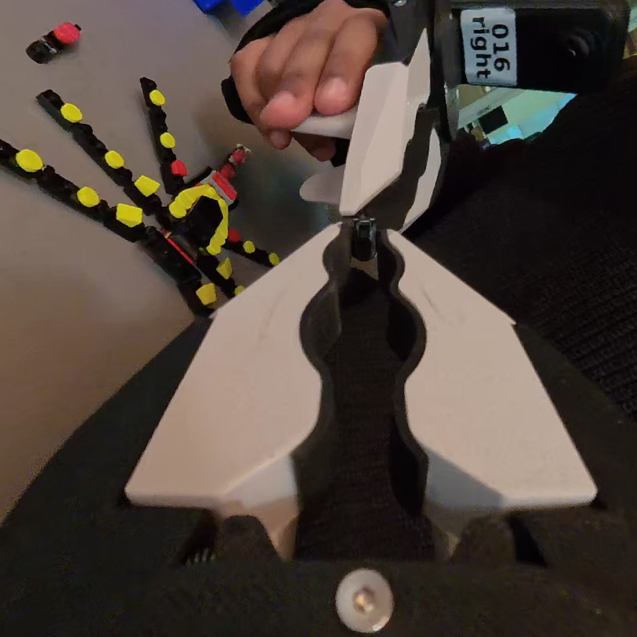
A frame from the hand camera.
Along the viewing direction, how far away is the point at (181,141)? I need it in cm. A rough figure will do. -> 29
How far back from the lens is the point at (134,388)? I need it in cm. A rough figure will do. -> 9
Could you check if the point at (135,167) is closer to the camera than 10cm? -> No.
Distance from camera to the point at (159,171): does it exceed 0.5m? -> No.
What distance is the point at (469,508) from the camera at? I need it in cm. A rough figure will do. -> 7
